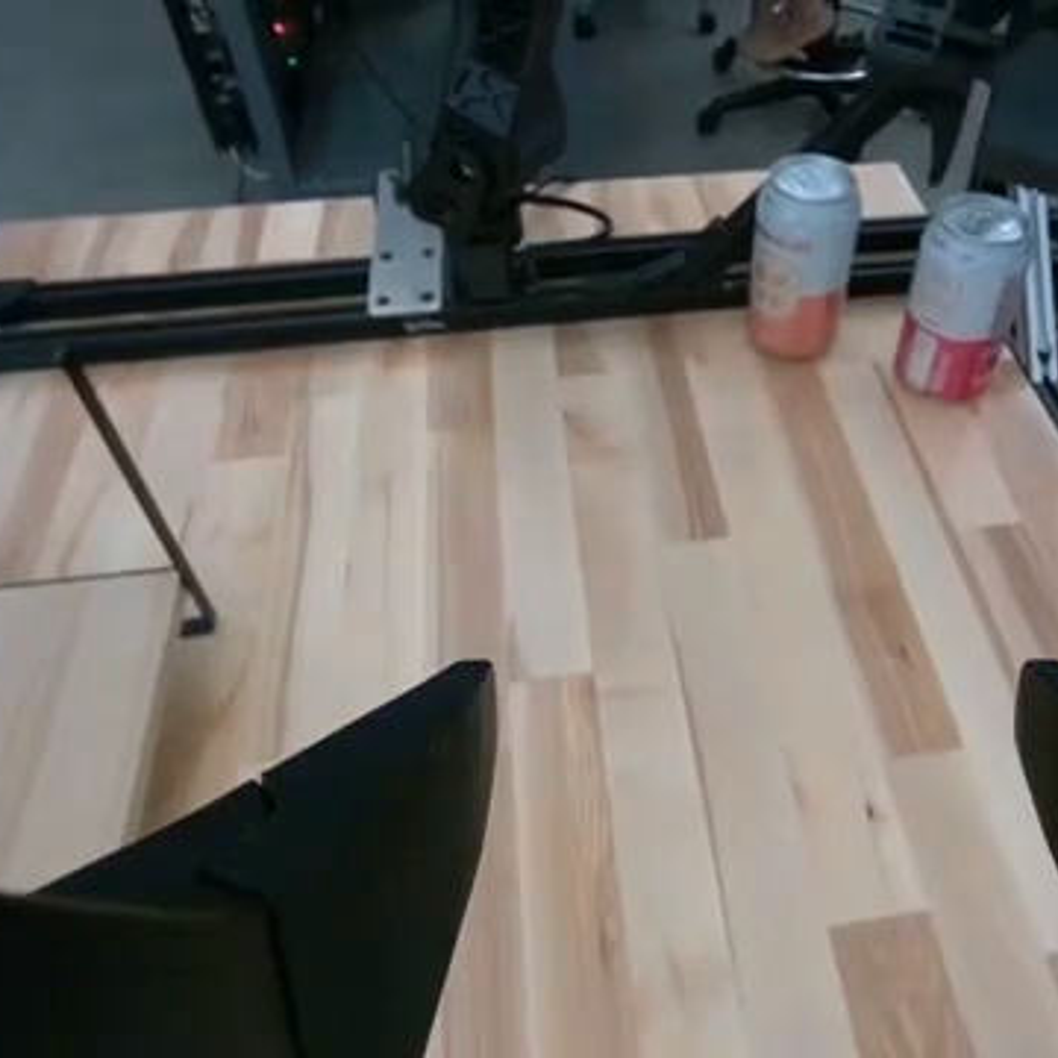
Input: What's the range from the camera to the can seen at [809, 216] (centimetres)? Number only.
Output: 60.3
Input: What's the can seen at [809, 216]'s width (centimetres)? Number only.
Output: 6.4
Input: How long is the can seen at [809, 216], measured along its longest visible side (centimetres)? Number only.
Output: 12.9
